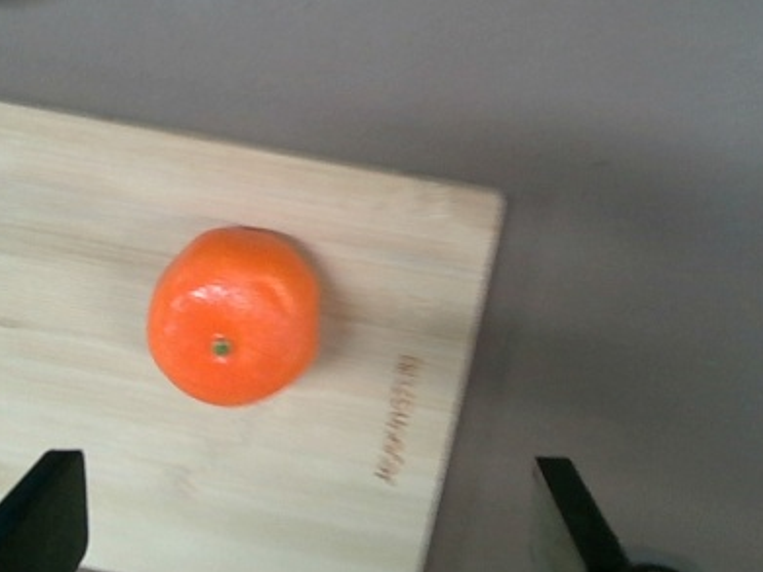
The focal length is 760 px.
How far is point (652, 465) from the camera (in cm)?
37.8
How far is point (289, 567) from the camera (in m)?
0.392
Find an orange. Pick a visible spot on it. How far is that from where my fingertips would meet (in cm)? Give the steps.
Where the fingertips would meet: pixel (309, 497), depth ≈ 16.4 cm
Orange: pixel (233, 317), depth ≈ 30.3 cm
Forward = object depth - fingertip depth = 30.3 - 16.4 = 13.9 cm
Right of the fingertips ≈ -3.9 cm
Down from the fingertips ≈ -2.0 cm
Straight-line distance = sqrt(forward^2 + right^2 + down^2) = sqrt(13.9^2 + (-3.9)^2 + (-2.0)^2) = 14.6 cm
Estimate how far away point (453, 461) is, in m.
0.383
